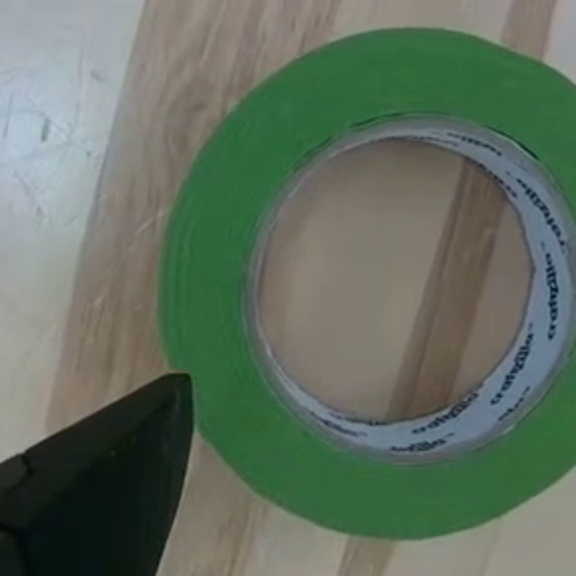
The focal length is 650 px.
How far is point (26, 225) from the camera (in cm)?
16.3
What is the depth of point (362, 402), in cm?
17.5
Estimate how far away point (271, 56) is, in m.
0.165
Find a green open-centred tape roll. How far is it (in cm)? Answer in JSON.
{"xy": [418, 477], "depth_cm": 17.7}
